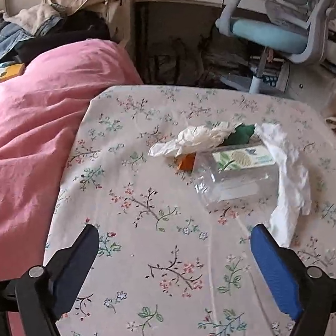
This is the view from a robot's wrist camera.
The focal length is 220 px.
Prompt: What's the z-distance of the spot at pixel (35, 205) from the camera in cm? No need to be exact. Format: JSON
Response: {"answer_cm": 22}

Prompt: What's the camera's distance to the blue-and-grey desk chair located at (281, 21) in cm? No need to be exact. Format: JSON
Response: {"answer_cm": 56}

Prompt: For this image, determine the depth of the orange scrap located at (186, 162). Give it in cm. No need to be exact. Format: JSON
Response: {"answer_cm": 27}

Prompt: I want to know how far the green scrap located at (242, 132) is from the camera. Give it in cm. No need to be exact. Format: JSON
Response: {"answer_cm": 28}

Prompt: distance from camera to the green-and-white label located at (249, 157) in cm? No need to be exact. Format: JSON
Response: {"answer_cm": 23}

